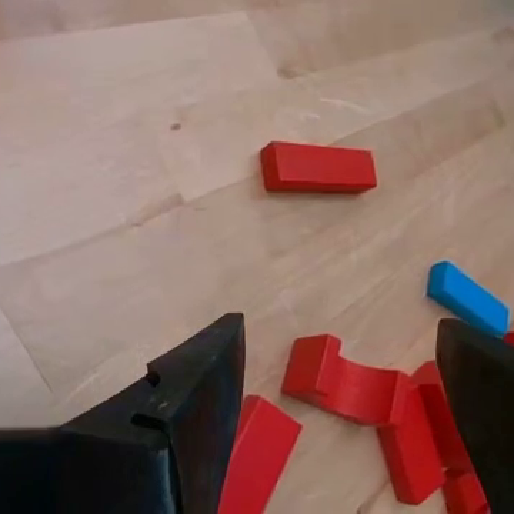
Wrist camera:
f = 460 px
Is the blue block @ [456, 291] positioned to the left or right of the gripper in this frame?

Right.

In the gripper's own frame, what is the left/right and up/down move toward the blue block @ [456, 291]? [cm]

Right by 9.7 cm, then down by 7.5 cm.

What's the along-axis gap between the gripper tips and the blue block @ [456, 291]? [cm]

20.1 cm.

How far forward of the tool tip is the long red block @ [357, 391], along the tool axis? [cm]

11.5 cm.

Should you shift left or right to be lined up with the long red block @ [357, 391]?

Right.

